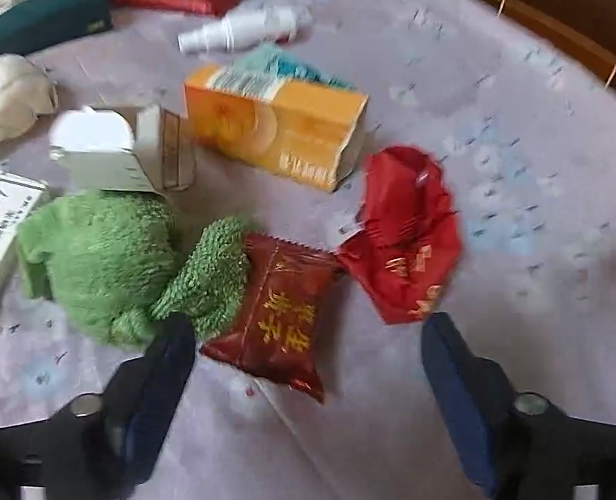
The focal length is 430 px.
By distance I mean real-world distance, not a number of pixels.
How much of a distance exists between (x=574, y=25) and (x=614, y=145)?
321mm

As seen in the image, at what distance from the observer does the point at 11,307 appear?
0.604ft

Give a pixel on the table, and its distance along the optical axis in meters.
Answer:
(552, 81), 0.331 meters

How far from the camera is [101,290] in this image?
146 mm

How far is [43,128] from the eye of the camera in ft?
0.851

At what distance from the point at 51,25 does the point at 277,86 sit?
9.83 inches

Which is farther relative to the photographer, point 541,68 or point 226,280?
point 541,68

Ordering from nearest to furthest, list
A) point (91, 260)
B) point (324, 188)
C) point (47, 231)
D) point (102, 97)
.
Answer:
point (91, 260) → point (47, 231) → point (324, 188) → point (102, 97)

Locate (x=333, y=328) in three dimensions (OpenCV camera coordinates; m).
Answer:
(0.012, 0.036, 0.194)

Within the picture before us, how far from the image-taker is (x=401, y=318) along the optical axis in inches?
7.49

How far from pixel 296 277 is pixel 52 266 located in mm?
104

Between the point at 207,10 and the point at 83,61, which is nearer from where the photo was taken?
the point at 83,61

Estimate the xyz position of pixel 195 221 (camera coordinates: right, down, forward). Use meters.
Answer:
(-0.061, -0.015, 0.225)

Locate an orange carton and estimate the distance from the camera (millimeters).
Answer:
(273, 123), 224 millimeters

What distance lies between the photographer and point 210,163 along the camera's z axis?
0.818 feet

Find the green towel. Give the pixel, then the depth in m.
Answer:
(119, 257), 0.148 m

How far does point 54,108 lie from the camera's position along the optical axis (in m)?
0.264

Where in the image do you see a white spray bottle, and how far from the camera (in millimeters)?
[242, 30], 306 millimeters

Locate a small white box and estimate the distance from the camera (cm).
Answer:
(119, 149), 12.7 cm

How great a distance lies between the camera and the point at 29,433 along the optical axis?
0.068m

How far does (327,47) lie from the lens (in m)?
0.330

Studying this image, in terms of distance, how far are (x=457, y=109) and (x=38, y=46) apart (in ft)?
1.196

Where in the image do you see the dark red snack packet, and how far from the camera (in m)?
[275, 311], 0.164 m
